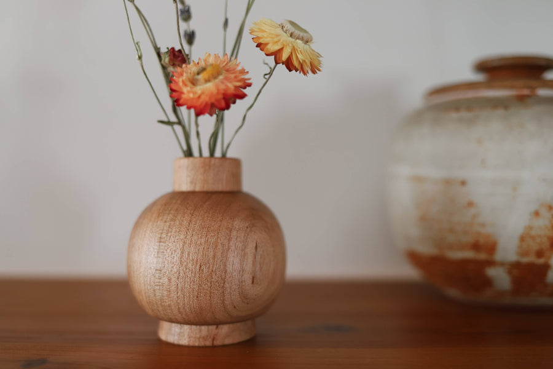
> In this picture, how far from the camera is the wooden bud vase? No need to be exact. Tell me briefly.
Approximately 12 inches.
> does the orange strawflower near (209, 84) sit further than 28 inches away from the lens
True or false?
false
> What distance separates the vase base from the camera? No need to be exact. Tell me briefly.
Maybe 13 inches.
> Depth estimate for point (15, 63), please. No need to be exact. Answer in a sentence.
I'd estimate 19 inches.
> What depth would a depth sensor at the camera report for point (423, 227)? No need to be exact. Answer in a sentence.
The camera is 16 inches from point (423, 227).
